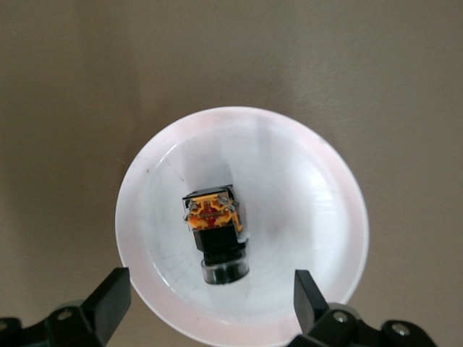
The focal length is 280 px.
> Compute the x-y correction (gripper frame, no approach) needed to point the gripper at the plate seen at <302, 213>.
Right by 6.3cm, up by 2.5cm
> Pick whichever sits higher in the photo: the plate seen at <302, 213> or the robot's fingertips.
The plate seen at <302, 213>
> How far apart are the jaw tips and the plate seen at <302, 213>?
Approx. 8.4cm
